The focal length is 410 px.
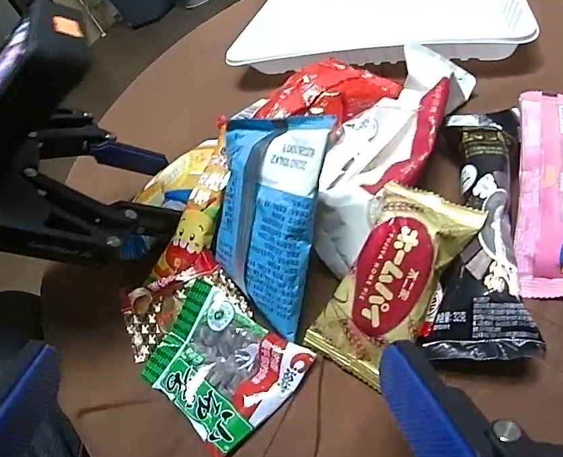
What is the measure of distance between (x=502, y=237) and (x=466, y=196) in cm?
2.9

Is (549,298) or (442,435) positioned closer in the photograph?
(442,435)

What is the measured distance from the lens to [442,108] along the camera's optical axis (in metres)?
0.202

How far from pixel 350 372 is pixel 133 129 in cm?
37.1

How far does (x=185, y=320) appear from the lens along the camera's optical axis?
0.714 feet

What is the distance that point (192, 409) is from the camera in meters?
0.191

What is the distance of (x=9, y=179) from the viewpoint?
178 mm

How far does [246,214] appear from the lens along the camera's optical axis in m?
0.194

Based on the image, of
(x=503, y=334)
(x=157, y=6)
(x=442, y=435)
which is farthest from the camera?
(x=157, y=6)

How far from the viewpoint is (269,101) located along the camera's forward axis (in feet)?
0.827

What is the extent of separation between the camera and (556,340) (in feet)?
0.491

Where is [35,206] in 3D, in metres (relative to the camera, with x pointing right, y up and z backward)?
(-0.124, 0.012, -0.182)

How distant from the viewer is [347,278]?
17.4cm

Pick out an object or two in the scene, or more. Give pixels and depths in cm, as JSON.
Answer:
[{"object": "tray", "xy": [384, 19], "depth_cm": 36.1}, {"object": "pouch", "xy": [226, 368], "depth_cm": 19.6}, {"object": "wrapper", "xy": [555, 193], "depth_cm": 16.0}]

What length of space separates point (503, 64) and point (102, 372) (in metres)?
0.367

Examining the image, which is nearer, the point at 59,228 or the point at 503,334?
the point at 503,334

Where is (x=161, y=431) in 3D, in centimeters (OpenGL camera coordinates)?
(-6.2, -11.0, -19.6)

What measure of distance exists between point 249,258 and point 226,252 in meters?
0.015
